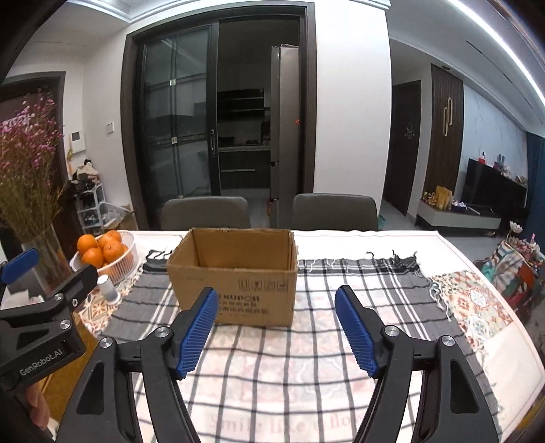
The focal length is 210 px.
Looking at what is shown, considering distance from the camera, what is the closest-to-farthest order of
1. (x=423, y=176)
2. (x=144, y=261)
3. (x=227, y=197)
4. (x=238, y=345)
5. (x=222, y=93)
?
(x=238, y=345) → (x=144, y=261) → (x=227, y=197) → (x=423, y=176) → (x=222, y=93)

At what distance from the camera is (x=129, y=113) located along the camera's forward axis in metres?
1.21

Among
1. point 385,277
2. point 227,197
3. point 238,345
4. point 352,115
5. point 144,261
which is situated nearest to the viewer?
point 238,345

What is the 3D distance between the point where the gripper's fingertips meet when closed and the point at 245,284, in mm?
219

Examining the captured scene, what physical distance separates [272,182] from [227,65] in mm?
2619

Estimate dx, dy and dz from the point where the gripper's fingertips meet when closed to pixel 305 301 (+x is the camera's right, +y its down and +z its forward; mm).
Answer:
(68, 117, 335)

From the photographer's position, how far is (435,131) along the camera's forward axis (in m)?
1.83

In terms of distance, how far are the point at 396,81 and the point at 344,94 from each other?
8.233ft

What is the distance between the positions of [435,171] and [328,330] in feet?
9.29

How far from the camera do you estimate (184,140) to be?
4.680 feet

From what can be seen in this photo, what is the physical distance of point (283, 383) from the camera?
290 mm

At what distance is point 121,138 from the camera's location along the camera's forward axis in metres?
1.26

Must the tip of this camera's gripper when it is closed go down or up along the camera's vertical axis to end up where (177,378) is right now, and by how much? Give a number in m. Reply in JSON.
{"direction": "down", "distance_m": 0.018}

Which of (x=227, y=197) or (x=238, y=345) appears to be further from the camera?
(x=227, y=197)

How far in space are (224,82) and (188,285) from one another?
3.60 metres

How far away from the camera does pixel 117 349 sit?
60mm

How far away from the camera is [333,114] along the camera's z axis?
49.46 inches

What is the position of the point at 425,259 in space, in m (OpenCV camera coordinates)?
(0.517, 0.084, 0.590)

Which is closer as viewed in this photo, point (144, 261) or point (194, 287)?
point (194, 287)

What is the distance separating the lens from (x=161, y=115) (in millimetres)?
1306

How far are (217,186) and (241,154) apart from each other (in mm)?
1872

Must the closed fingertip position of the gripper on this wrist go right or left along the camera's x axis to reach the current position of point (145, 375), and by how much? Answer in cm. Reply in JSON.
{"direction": "left", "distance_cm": 4.7}

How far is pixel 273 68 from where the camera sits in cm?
128.6

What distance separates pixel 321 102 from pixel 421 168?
6.410 ft

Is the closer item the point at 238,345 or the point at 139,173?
the point at 238,345

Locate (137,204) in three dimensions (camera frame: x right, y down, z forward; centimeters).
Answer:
(-124.4, -26.8, 158.3)

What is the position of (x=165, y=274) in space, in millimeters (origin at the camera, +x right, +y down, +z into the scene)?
(-314, 112, 534)
